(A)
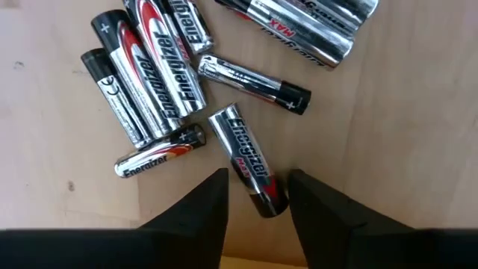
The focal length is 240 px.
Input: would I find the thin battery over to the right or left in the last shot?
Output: left
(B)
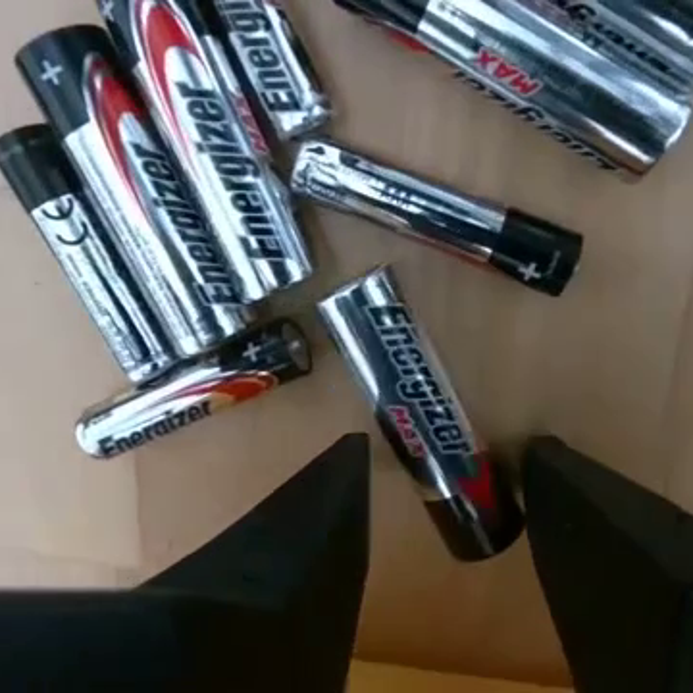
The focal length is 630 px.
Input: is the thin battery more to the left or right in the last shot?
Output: left
